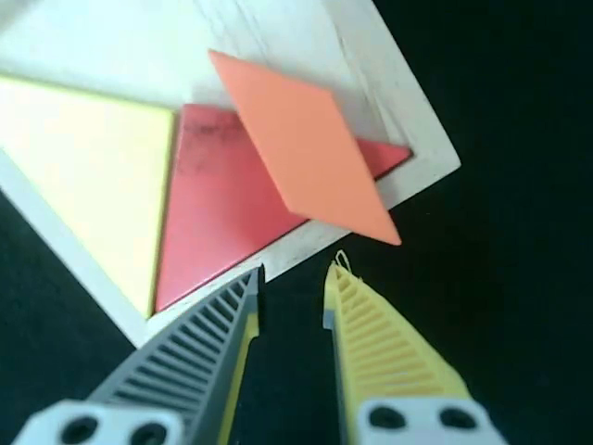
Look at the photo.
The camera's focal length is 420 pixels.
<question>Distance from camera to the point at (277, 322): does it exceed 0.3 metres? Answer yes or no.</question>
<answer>no</answer>
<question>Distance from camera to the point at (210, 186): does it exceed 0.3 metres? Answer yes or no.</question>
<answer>no</answer>
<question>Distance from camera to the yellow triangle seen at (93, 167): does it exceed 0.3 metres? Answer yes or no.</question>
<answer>no</answer>
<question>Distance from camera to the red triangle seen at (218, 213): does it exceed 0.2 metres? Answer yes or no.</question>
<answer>no</answer>
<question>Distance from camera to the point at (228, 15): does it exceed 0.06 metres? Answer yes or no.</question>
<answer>yes</answer>
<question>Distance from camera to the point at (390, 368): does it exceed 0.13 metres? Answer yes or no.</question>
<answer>no</answer>
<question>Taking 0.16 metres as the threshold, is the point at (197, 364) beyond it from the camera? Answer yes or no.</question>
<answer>no</answer>
